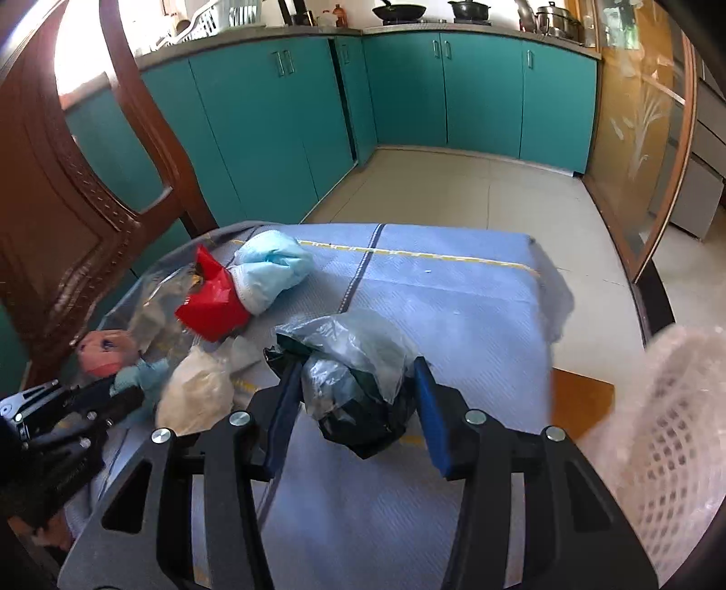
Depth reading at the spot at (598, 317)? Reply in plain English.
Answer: The estimated depth of the spot at (598, 317) from the camera is 0.610 m.
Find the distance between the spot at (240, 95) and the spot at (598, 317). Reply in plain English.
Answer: Measured in 3D, the distance from the spot at (240, 95) to the spot at (598, 317) is 1.227 m.
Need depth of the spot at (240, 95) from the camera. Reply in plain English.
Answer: The camera is separated from the spot at (240, 95) by 0.580 m.
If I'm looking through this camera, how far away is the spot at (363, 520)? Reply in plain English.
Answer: The z-distance from the camera to the spot at (363, 520) is 0.114 m.
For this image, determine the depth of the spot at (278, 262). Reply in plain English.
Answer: The depth of the spot at (278, 262) is 0.207 m.
